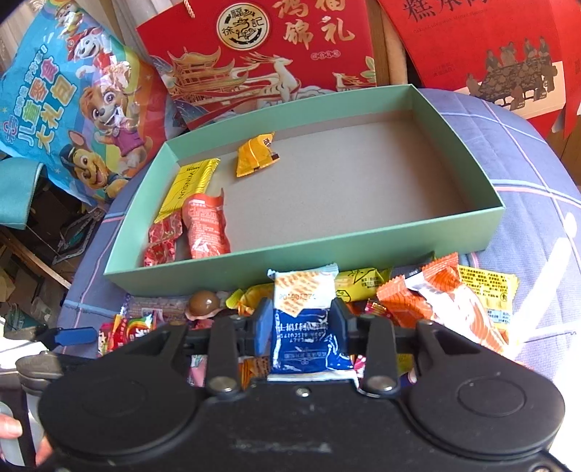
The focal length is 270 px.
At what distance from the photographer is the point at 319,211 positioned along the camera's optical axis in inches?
11.00

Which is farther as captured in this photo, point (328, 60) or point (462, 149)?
point (328, 60)

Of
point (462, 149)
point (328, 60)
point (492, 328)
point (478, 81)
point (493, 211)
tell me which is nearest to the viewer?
point (492, 328)

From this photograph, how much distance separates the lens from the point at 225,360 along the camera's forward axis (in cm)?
6.5

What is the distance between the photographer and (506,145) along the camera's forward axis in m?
0.289

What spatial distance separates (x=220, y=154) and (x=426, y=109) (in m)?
0.304

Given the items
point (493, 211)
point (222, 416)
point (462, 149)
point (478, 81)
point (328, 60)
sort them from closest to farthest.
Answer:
point (222, 416) < point (493, 211) < point (462, 149) < point (328, 60) < point (478, 81)

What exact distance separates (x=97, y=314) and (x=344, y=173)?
1.212 ft

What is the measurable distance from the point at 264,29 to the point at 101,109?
13.28 inches

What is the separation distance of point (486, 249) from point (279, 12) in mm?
356

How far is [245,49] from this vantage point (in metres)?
0.295

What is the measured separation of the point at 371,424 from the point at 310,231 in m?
0.228

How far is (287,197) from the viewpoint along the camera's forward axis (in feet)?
0.990

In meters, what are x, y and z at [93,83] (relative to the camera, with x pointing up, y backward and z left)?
(0.289, -0.323, 0.383)

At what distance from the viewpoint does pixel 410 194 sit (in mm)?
264

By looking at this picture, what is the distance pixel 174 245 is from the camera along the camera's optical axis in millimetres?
282

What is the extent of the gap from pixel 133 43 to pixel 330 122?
16.72 inches

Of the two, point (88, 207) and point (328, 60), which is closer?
point (328, 60)

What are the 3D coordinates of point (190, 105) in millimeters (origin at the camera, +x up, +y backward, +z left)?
(223, -380, 181)

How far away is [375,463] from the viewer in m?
0.034

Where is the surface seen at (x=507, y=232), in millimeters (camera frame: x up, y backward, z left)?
(7, -212, -206)

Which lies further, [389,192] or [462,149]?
[389,192]

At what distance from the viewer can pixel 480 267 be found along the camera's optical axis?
199 mm
